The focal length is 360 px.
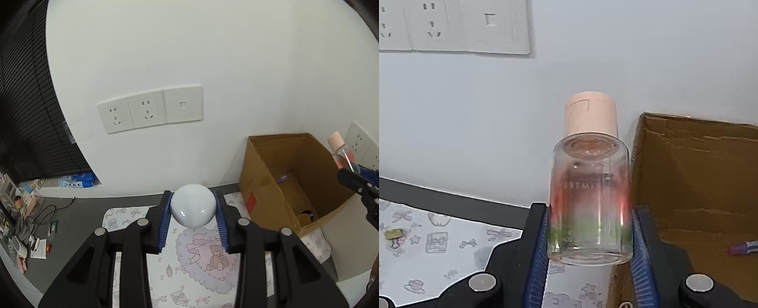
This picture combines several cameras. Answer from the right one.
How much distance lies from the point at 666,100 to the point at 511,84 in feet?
0.652

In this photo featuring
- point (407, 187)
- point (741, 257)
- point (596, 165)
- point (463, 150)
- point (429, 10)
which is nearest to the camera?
point (596, 165)

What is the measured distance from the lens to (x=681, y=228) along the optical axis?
0.531 meters

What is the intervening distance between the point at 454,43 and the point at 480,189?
27.0cm

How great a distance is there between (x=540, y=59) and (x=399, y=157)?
0.354 m

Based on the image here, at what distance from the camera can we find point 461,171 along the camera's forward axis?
23.03 inches

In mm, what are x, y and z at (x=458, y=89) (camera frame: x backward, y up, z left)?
(-474, 88, 154)

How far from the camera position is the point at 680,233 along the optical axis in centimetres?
52.5

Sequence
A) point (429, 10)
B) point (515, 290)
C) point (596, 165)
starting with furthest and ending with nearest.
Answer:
1. point (429, 10)
2. point (596, 165)
3. point (515, 290)

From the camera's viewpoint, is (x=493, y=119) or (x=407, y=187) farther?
(x=407, y=187)

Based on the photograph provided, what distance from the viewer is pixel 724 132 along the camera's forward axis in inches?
16.50

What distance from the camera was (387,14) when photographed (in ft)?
1.350

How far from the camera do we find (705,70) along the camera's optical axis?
38.3 centimetres

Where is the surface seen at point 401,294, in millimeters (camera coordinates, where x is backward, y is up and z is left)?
(-468, -216, 253)

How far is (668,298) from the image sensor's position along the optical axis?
0.076 meters

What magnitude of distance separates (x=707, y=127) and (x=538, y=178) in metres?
0.269

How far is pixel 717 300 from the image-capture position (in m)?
0.070

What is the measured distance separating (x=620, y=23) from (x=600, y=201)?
30.0 centimetres

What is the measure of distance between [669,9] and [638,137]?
0.152 m

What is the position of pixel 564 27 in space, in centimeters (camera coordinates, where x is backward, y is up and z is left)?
(-38.6, 14.3, 0.5)

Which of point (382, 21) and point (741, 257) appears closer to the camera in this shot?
point (382, 21)

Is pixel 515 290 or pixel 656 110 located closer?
pixel 515 290

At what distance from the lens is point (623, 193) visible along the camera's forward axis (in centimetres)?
12.3
